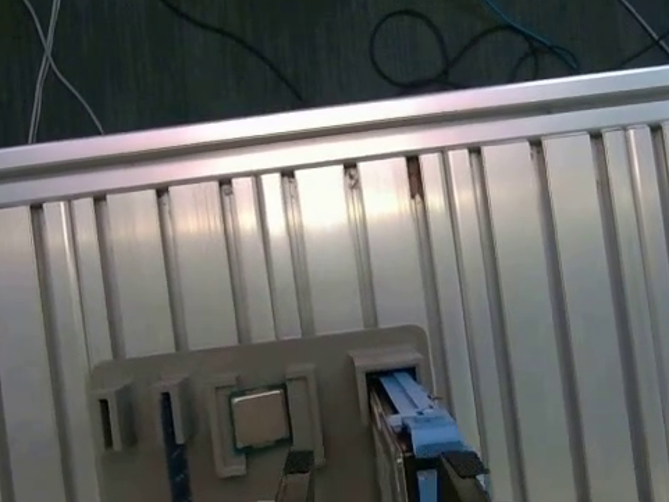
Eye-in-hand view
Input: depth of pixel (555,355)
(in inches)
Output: 13.7 inches.
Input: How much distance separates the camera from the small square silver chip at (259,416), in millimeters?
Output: 325 millimeters.
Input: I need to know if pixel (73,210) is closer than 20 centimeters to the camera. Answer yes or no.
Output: No.
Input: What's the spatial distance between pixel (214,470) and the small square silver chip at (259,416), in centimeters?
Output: 4.6 centimeters.
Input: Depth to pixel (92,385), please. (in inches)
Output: 12.9 inches.
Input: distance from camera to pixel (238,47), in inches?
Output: 47.1 inches.
